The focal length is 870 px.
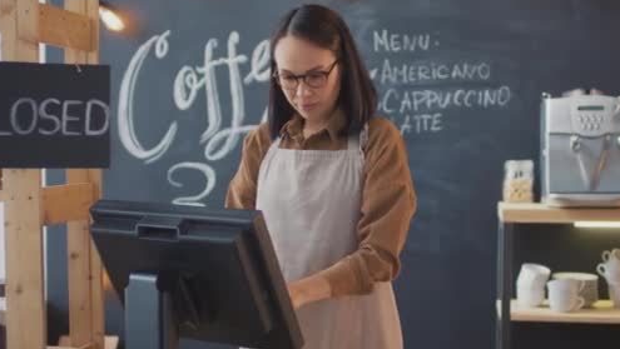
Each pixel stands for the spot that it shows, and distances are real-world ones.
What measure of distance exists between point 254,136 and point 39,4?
1.78ft

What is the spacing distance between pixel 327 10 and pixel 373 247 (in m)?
0.51

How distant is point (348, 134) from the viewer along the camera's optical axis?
6.38ft

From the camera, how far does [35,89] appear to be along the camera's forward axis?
5.75ft

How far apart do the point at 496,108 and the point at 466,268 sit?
0.65 metres

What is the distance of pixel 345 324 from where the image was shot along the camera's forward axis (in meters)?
1.92

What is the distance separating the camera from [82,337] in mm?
2014

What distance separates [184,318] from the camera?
1.20 m

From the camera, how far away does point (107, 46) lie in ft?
12.4

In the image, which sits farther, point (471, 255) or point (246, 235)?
point (471, 255)

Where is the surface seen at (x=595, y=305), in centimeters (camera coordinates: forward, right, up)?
(320, 105, -48)

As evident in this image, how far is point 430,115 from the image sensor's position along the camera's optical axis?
11.5 feet

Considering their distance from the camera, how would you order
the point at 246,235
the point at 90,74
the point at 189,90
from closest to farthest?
the point at 246,235 → the point at 90,74 → the point at 189,90

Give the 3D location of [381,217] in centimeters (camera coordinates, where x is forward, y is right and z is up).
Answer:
(181, 15, -9)

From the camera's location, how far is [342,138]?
196cm

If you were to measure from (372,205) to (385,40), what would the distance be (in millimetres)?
1815

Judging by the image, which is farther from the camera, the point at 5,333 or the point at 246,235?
the point at 5,333

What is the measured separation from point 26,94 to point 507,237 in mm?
1883

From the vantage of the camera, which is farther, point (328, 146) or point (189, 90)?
point (189, 90)

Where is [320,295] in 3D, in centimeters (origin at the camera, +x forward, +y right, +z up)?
(168, 2, -23)

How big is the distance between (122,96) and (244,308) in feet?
8.99

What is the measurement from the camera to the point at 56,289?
3817 mm

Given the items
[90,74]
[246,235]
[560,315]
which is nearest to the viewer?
[246,235]
